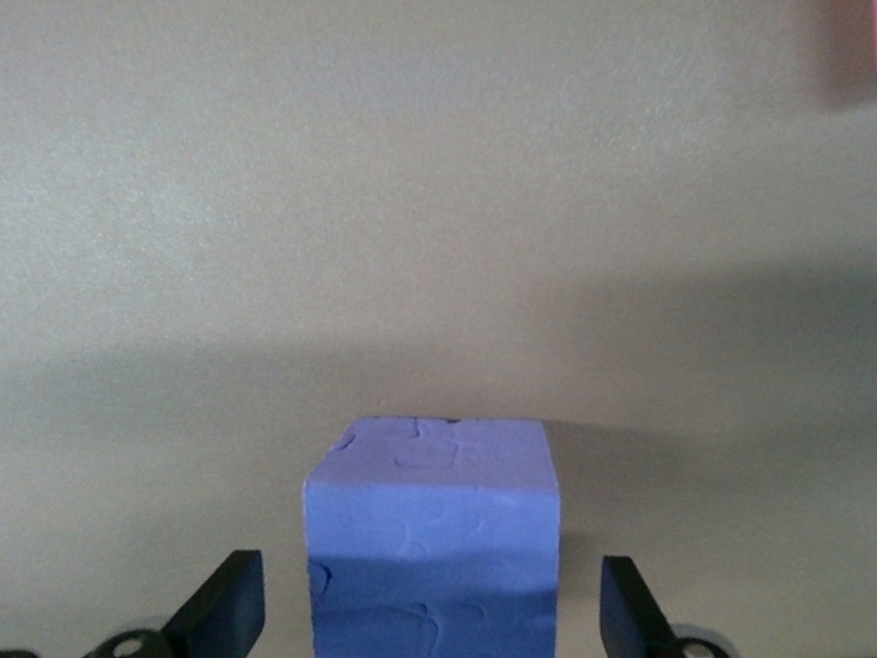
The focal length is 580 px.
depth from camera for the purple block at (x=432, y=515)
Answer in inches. Approximately 5.1 inches.
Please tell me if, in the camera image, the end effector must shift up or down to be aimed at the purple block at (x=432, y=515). Up.
